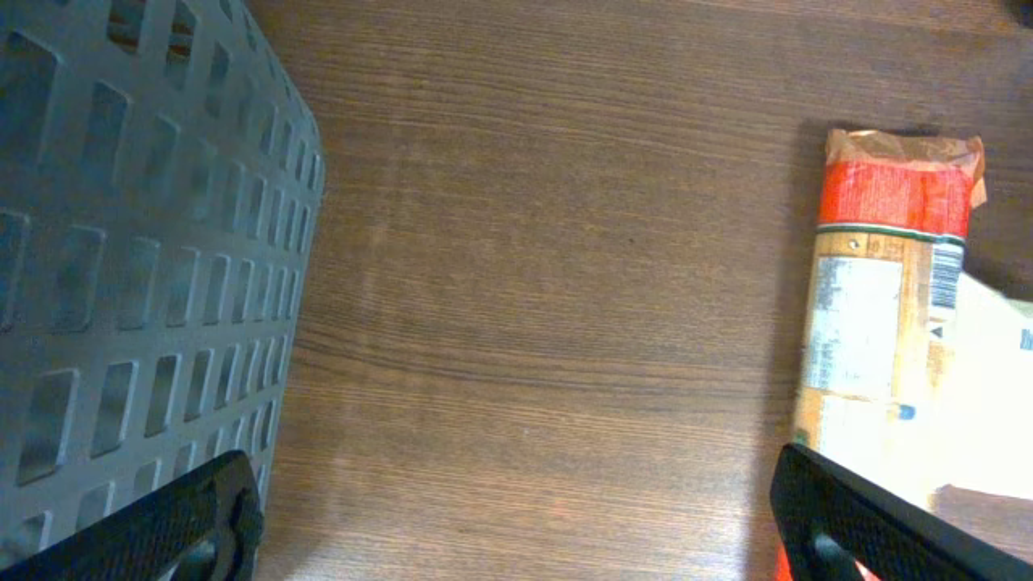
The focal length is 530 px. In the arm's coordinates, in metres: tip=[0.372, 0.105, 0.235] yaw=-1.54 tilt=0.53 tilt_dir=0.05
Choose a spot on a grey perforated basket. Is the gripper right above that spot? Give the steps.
Grey perforated basket: at (131, 242)
Going straight down, the gripper lands at: (522, 371)
Gap right in the picture ≈ -0.125 m
Gap up in the picture ≈ 0.054 m
Picture right, in the arm's axes = (cos(yaw), sin(yaw)) = (cos(-1.54), sin(-1.54)) = (0.031, -1.000)
Picture up, in the arm's axes = (-sin(yaw), cos(yaw)) = (1.000, 0.031)
Move = gap right × picture right + gap up × picture up = -0.125 × (0.031, -1.000) + 0.054 × (1.000, 0.031) = (0.050, 0.127) m
Target = tip + move = (0.372, 0.105) + (0.050, 0.127) = (0.422, 0.232) m
Distance to move = √(0.050² + 0.127²) = 0.136 m
Lined up (within 0.02 m)? 0.136 ≥ 0.02, so no
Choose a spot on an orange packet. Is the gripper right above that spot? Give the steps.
Orange packet: at (888, 307)
Going straight down, the gripper lands at: (522, 371)
Gap right in the picture ≈ 0.216 m
Gap up in the picture ≈ 0.042 m
Picture right, in the arm's axes = (cos(yaw), sin(yaw)) = (cos(-1.54), sin(-1.54)) = (0.031, -1.000)
Picture up, in the arm's axes = (-sin(yaw), cos(yaw)) = (1.000, 0.031)
Move = gap right × picture right + gap up × picture up = 0.216 × (0.031, -1.000) + 0.042 × (1.000, 0.031) = (0.049, -0.215) m
Target = tip + move = (0.372, 0.105) + (0.049, -0.215) = (0.421, -0.110) m
Distance to move = √(0.049² + (-0.215)²) = 0.221 m
Lined up (within 0.02 m)? 0.221 ≥ 0.02, so no
